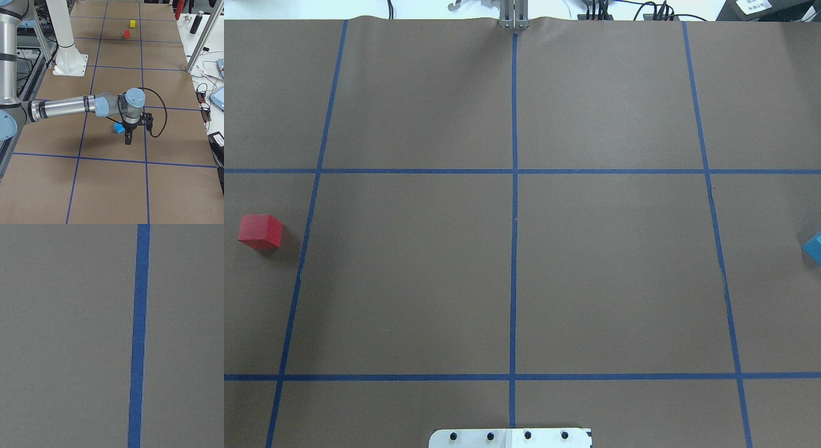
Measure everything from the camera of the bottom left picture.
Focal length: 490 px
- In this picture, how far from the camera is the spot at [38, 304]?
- ~38.1 centimeters.
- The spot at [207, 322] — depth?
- ~39.0 centimeters.
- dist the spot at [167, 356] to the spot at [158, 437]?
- ~6.5 centimeters.
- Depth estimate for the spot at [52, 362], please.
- ~38.6 centimeters.
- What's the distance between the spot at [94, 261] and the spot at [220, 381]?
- ~13.8 centimeters.
